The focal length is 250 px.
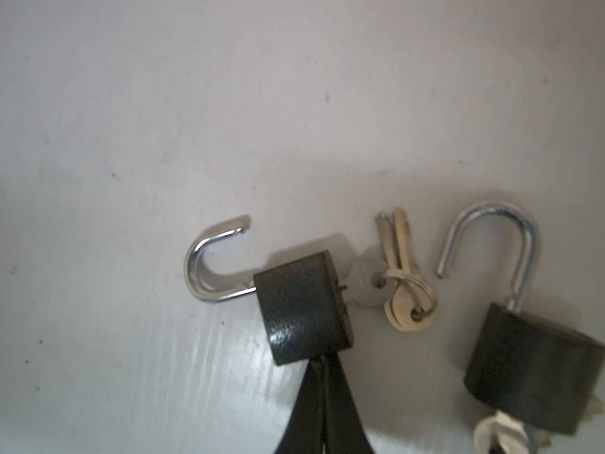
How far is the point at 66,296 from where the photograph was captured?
4.98 inches

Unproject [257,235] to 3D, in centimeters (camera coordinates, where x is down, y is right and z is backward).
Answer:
(0.3, -1.7, -10.4)

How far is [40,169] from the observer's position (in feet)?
0.413

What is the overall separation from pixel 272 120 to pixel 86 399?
0.145m

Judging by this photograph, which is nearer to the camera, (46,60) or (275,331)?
(275,331)

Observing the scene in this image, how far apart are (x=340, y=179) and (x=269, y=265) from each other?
1.68 inches

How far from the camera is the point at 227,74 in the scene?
0.102 meters

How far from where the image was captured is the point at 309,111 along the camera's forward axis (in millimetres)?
95

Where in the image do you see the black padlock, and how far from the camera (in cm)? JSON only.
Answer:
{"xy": [301, 307], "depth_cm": 8.9}

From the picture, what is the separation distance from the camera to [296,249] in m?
0.100

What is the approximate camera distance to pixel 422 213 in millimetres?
88

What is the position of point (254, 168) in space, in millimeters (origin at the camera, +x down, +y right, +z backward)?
(-22, -18, -102)

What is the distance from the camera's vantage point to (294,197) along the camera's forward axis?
3.89 inches

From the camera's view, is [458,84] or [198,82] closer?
[458,84]

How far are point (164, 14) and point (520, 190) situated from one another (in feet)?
0.493

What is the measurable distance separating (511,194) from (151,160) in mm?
139

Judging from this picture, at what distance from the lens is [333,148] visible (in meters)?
0.094
